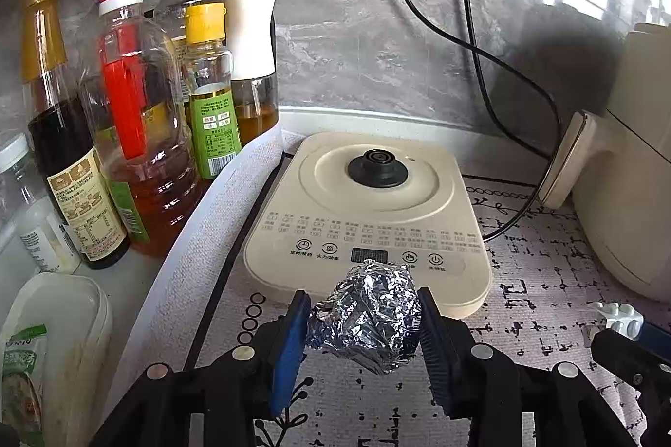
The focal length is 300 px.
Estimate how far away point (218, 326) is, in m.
0.175
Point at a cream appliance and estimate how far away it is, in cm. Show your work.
Pixel: (354, 198)
Edge pixels: (261, 212), (479, 232)
Size in pixels = √((479 − 261)² + (232 − 212)²) = 219 px
Real size ≈ 17.1 cm
Depth = focal length × real size / size in pixels = 300 × 17.1 / 219 = 23.4 cm
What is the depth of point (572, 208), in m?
0.310
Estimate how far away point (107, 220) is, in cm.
18.3
